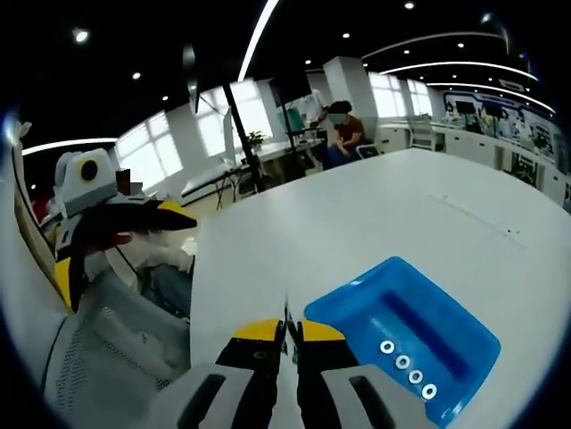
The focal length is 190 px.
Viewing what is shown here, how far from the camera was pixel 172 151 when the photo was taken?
133.31 inches

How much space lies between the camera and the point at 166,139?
3.216 metres

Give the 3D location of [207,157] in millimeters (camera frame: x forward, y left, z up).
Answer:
(3741, 1805, 1588)

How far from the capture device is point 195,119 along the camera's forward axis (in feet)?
10.792

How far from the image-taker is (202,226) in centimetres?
55.3

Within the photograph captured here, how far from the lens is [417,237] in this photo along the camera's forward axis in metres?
0.271

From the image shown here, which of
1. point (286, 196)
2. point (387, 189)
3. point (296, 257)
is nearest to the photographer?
point (296, 257)

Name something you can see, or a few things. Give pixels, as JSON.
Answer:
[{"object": "blue container", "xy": [464, 343]}]

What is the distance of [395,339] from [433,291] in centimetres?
6.2

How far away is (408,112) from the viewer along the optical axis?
4052 mm

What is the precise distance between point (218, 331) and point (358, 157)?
2.077 metres

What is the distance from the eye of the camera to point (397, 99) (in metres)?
3.818

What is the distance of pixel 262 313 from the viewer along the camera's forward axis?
0.231m

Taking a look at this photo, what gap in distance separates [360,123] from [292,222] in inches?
75.53

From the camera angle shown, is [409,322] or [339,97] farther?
[339,97]

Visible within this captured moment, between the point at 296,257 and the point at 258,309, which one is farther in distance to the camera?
the point at 296,257

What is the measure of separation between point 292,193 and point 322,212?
0.191 m

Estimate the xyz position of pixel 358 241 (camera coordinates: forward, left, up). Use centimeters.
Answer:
(30.7, -12.0, -2.2)
